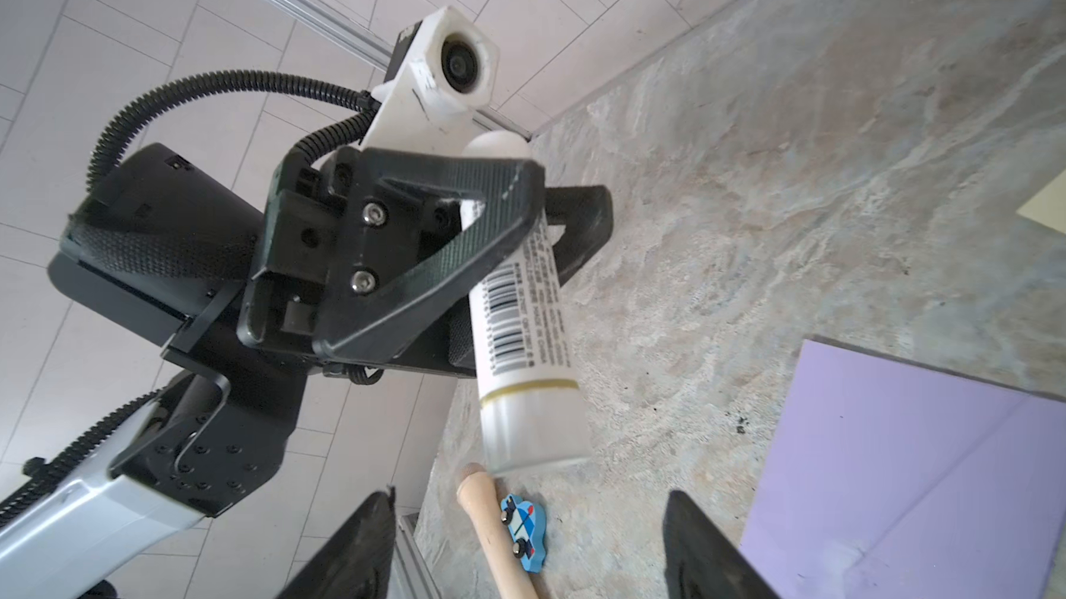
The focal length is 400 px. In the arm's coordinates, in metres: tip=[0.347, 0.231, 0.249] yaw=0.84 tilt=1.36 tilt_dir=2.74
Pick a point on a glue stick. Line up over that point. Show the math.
Glue stick: at (524, 334)
Spot straight below the gripper: (913, 582)
Gap right in the image ~ 0.024 m, after correcting for the viewing angle (in raw pixels, the point is left of the landing spot)
Gap up in the image ~ 0.029 m
Image right, in the arm's axes = (cos(yaw), sin(yaw)) = (cos(0.84), sin(0.84)) = (0.667, 0.745)
Image up, in the arm's axes = (-sin(yaw), cos(yaw)) = (-0.745, 0.667)
Move = gap right * image right + gap up * image up = 0.024 * (0.667, 0.745) + 0.029 * (-0.745, 0.667) = (-0.006, 0.037) m
Goal = tip + move = (0.347, 0.231) + (-0.006, 0.037) = (0.341, 0.268) m
Distance to move = sqrt((-0.006)**2 + 0.037**2) = 0.037 m
Lined up to begin with (within 0.02 m)? 0.037 >= 0.02, so no
